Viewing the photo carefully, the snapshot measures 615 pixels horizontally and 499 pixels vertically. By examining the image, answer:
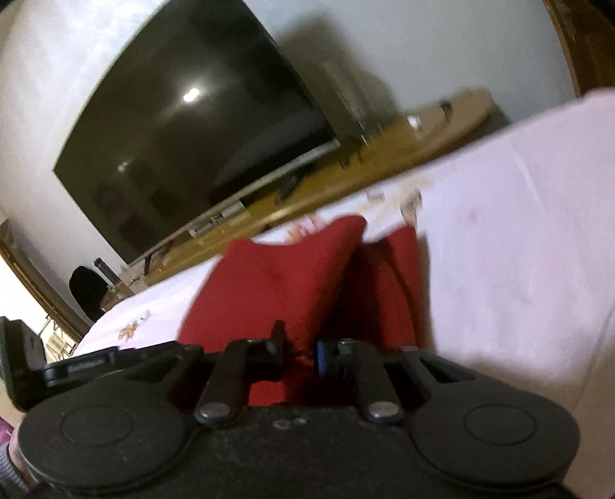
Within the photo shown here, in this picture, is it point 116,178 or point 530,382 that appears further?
point 116,178

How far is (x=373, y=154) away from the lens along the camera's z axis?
0.726 meters

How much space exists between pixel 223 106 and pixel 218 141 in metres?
0.117

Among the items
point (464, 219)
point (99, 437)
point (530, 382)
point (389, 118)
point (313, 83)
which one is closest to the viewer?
point (99, 437)

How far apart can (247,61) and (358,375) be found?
2.712 feet

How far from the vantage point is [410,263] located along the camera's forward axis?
212 mm

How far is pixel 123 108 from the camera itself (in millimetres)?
739

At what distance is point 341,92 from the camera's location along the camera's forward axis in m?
0.766

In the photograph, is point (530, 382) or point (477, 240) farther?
point (477, 240)

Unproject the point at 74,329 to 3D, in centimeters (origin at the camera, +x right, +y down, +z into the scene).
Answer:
(-242.8, 68.7, 222.9)

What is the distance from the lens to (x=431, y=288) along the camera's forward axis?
7.96 inches

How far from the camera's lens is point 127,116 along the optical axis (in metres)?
0.761

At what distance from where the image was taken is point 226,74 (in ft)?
2.167

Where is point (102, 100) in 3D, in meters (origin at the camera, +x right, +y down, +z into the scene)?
(-0.736, -0.593, 0.713)

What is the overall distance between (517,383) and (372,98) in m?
0.993

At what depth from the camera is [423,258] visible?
229 mm

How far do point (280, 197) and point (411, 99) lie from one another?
587 millimetres

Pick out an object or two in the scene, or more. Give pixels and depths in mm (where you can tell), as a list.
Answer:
- red garment (269, 280)
- large dark television (192, 134): 798 mm
